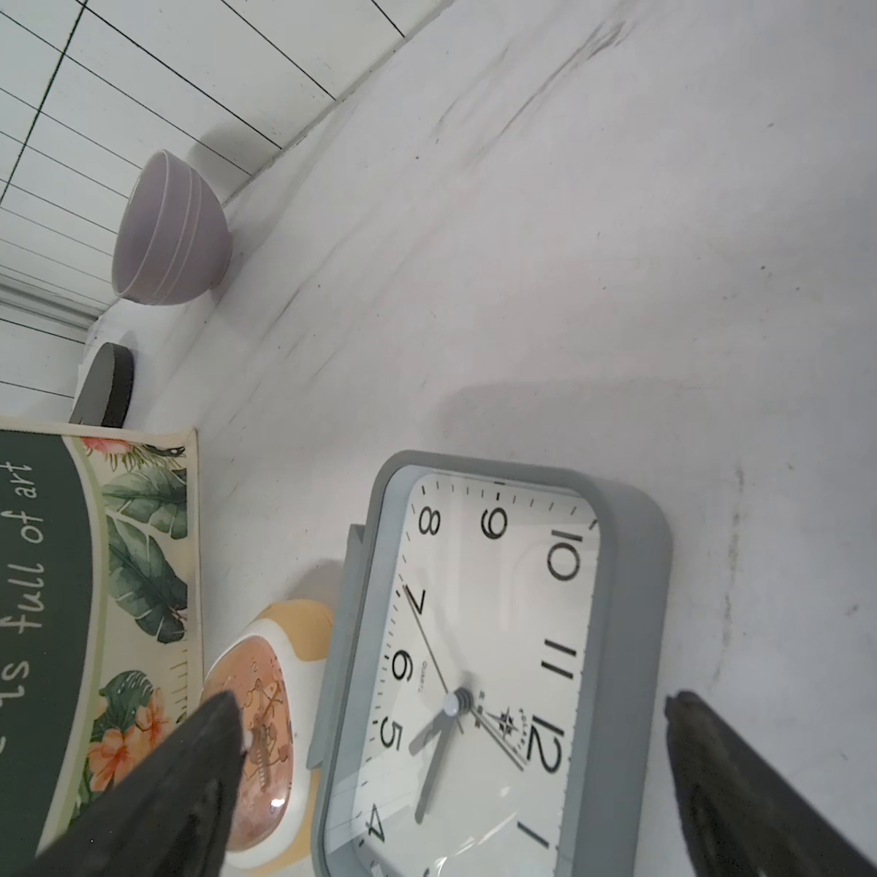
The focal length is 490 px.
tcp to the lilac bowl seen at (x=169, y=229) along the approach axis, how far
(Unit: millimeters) Roughly 323 millimeters.
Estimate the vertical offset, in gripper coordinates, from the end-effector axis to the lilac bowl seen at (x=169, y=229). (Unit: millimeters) Move 54 millimeters up.
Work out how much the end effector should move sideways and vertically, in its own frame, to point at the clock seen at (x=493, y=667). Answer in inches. It's 0.4 inches to the right and 1.6 inches down in the gripper's frame.
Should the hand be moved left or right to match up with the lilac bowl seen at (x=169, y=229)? Left, judging by the image.
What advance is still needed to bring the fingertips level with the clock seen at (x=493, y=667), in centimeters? The clock seen at (x=493, y=667): 4.5 centimeters.
